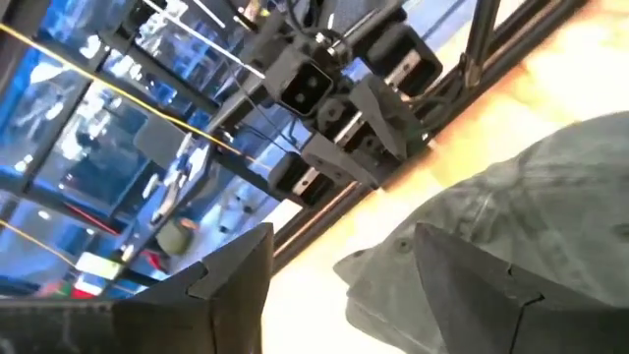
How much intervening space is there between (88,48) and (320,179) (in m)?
3.217

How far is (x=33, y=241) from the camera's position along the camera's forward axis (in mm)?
3381

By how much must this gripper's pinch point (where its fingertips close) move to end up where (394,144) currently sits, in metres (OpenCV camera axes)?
(0.047, -0.046, 0.124)

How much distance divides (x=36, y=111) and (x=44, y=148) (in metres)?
0.362

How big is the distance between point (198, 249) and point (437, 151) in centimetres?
338.9

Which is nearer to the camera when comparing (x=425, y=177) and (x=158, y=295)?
(x=158, y=295)

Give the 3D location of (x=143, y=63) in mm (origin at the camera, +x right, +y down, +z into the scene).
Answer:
(-547, -369, 995)

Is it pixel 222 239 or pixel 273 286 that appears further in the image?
pixel 222 239

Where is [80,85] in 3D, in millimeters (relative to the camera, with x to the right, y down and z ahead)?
(-2148, -864, 2849)

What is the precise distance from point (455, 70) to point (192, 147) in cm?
212.5

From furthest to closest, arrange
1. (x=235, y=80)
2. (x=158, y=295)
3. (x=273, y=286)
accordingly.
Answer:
1. (x=235, y=80)
2. (x=273, y=286)
3. (x=158, y=295)

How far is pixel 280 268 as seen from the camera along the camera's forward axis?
1.982ft

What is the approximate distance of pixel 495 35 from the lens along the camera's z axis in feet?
1.520

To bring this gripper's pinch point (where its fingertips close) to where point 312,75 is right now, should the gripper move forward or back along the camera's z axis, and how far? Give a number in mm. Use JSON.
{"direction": "forward", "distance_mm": 166}

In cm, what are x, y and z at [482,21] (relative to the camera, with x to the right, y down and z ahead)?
(21.1, -20.4, 40.3)

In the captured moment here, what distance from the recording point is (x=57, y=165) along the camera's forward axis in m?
3.130

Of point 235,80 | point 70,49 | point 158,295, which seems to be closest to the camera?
point 158,295

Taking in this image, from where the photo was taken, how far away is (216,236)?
3.239 m

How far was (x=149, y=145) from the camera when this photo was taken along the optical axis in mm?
2889

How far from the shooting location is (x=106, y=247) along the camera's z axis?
363.8cm

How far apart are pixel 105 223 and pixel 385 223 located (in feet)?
12.877

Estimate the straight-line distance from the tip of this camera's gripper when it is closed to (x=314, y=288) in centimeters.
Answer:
42.6

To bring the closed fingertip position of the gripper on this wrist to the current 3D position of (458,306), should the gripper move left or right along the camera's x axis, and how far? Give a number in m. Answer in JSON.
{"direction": "right", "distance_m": 0.025}

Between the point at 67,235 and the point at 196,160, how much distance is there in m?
2.549

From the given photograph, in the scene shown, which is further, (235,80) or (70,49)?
(70,49)

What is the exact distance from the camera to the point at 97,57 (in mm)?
2707

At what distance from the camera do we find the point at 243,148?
2182 mm
